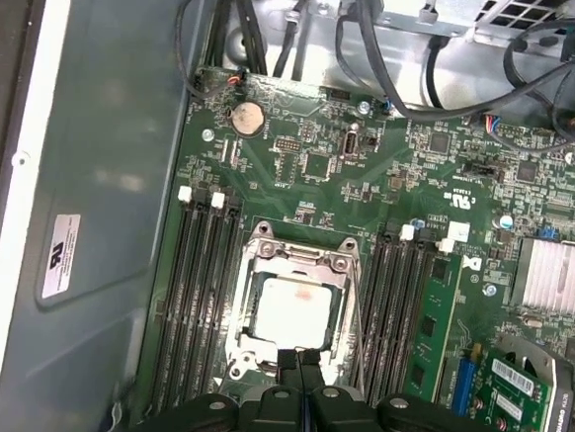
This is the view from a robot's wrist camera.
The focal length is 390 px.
Q: Does the spot at column 29, row 305 lie farther from the camera than the cpu cover at column 303, row 260? True or false?
A: false
Q: How far is the spot at column 423, row 296 from where the picture was taken in cm?
A: 24.4
Q: Estimate the true distance between the spot at column 194, row 287 and the cpu cover at column 303, row 260. Use cm.
A: 7.2
